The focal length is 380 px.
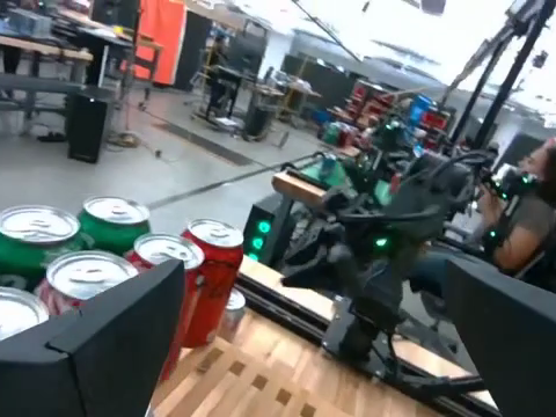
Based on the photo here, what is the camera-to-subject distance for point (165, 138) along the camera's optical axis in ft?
14.86

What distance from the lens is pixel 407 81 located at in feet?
16.05

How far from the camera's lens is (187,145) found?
4594 millimetres

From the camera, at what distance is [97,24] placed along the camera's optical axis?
3.73 meters

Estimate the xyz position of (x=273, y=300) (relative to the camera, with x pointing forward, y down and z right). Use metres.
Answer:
(0.798, 0.196, -0.008)

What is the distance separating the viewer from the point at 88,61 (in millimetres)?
3493

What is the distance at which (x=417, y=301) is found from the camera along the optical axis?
6.972 feet

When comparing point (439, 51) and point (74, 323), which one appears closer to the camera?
point (74, 323)

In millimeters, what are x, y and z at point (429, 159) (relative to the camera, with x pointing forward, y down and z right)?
(479, -63, 194)

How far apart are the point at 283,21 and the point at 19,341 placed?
18.963 ft

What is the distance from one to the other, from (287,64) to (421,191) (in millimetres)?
5312

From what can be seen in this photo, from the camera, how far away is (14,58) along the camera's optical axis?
3104 mm

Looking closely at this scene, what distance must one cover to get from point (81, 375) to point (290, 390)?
35.7 centimetres

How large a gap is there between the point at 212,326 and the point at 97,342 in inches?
12.81

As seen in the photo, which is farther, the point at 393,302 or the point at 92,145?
the point at 92,145

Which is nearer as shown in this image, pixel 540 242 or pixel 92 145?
pixel 540 242

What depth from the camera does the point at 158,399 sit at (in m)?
0.32

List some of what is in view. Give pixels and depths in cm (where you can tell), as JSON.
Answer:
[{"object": "person", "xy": [547, 203]}, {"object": "cans", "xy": [83, 272], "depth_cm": 24.4}]
